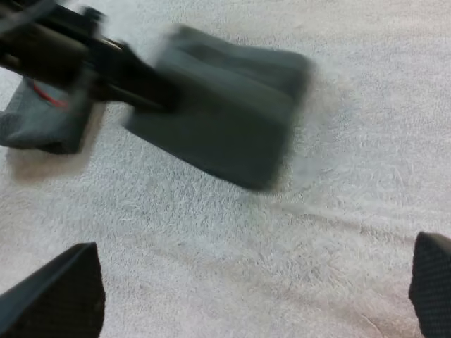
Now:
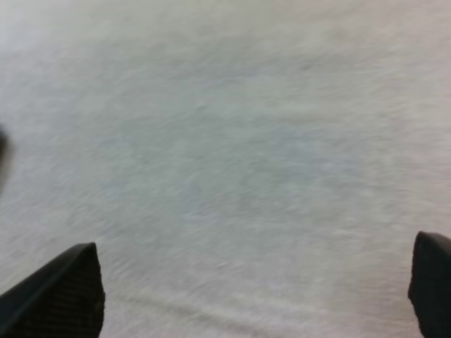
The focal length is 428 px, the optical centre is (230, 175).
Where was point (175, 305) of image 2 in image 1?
[276, 207]
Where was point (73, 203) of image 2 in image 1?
hidden
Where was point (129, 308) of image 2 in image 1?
[230, 209]
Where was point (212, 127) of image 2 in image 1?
[310, 44]
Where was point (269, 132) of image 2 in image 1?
[371, 47]
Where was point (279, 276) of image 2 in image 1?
[381, 180]
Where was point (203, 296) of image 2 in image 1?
[303, 198]
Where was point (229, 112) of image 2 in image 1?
[327, 29]
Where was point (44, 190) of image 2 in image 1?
hidden
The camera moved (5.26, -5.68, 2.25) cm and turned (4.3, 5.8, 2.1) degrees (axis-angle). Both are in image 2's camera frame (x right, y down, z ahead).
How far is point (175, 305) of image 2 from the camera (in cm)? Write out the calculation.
Same point in image 1: (276, 207)
Lens distortion: small
With the camera's turn undone = (276, 207) rotated by (-4.3, -5.8, -2.1) degrees = (234, 238)
Disparity in y = 238 - 305 = -67 px
Pixels from centre = 238 - 175 = 63 px
Depth = (focal length · move down - pixels from centre · move ahead) / disparity = (428 · (-5.68) - 63 · 2.25) / (-67) = (-2431.04 - 141.75) / (-67) = -2572.79 / (-67) = 38.4 cm
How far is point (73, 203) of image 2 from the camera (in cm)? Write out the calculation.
Same point in image 1: hidden, so can't triangulate
Estimated depth ≈ 47.4 cm
